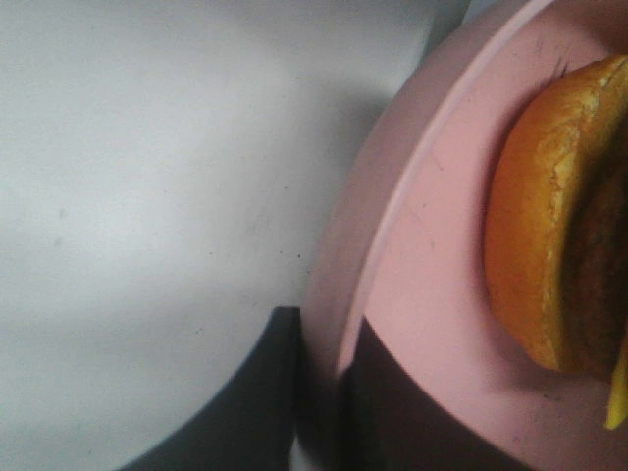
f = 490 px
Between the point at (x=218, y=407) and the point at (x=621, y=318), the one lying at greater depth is the point at (x=621, y=318).
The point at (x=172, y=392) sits 8.3 inches from the camera.
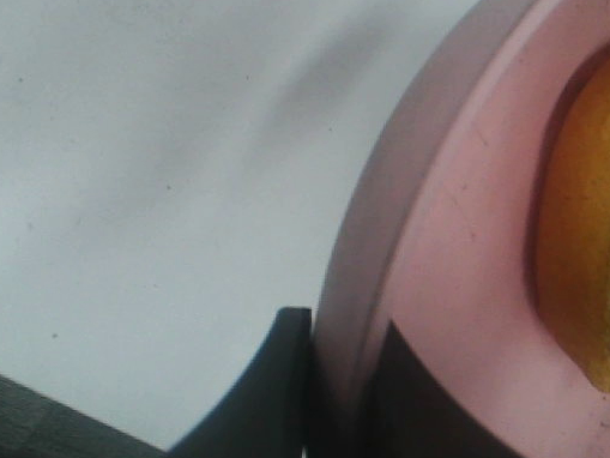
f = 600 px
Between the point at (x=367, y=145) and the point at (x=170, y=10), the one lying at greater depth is the point at (x=367, y=145).
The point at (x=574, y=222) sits 5.5 inches from the camera.
